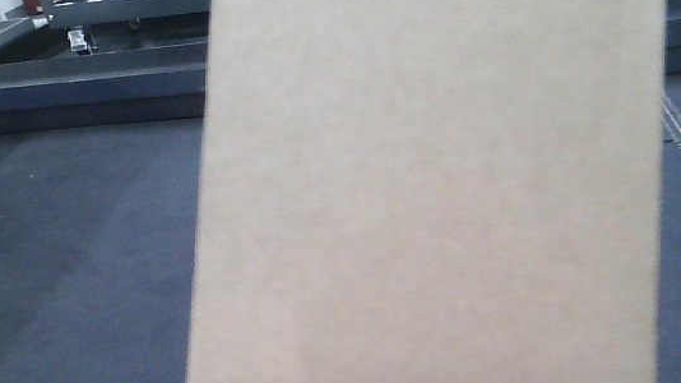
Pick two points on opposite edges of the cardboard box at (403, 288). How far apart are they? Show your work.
True span: about 5.7 cm
Opposite edges: (194, 284), (656, 295)
Span in the image = sqrt((656 - 194)^2 + (295 - 284)^2) = 462 px
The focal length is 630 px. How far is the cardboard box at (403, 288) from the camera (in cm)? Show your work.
Distance from the camera = focal length * true span / span in the image = 630 * 5.7 / 462 = 7.8 cm
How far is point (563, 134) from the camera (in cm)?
7.6
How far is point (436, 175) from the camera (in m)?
0.077
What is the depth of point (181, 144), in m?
0.930
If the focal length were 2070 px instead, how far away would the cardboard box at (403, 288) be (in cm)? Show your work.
Distance from the camera = focal length * true span / span in the image = 2070 * 5.7 / 462 = 25.5 cm
